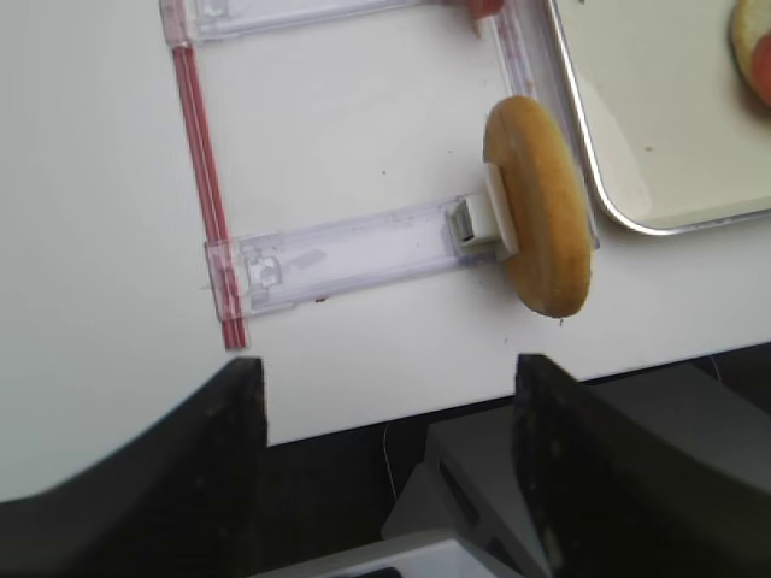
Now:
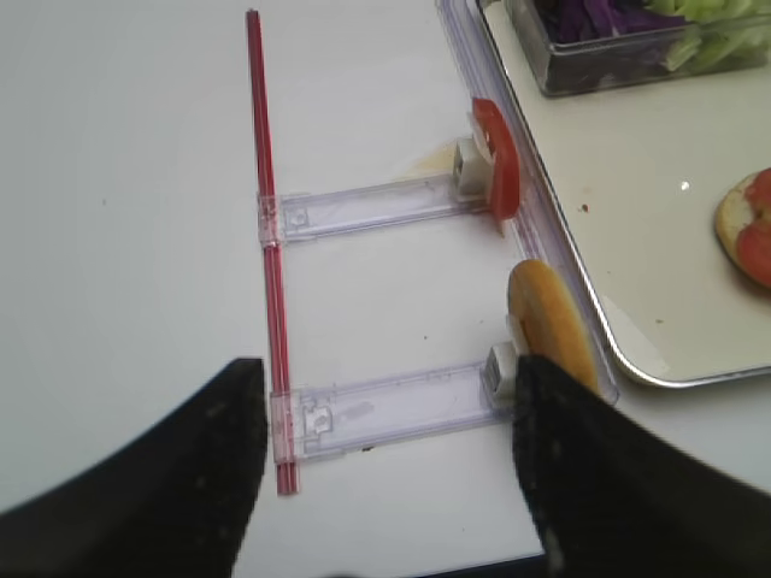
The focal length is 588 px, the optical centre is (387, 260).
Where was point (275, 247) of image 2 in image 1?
[187, 48]
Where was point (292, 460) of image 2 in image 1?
[238, 316]
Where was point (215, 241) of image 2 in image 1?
[105, 39]
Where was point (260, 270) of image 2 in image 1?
[173, 82]
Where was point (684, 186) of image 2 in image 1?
out of view
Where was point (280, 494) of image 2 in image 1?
[228, 349]
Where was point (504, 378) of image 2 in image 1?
[477, 236]
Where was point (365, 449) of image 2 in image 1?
[319, 300]
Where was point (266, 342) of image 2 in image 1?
[192, 176]
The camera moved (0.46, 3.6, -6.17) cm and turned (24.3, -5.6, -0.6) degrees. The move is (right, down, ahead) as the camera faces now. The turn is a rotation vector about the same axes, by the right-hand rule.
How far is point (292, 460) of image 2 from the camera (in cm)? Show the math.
In image 1: (238, 316)
Lens distortion: small
Without the rotation = (238, 316) rotated by (-24.3, 5.6, 0.6) degrees = (280, 590)
Parallax in y = 590 − 460 = 130 px
Pixels from centre = 590 − 260 = 330 px
Depth = (focal length × move down − pixels from centre × move ahead) / parallax = (588 × 3.6 − 330 × (-6.17)) / 130 = (2116.8 − (-2036.1)) / 130 = 4152.9 / 130 = 31.9 cm
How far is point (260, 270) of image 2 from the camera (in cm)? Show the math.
In image 1: (173, 82)
Lens distortion: small
Without the rotation = (173, 82) rotated by (-24.3, 5.6, 0.6) degrees = (243, 337)
Parallax in y = 337 − 270 = 67 px
Pixels from centre = 337 − 260 = 77 px
Depth = (focal length × move down − pixels from centre × move ahead) / parallax = (588 × 3.6 − 77 × (-6.17)) / 67 = (2116.8 − (-475.09)) / 67 = 2591.89 / 67 = 38.7 cm
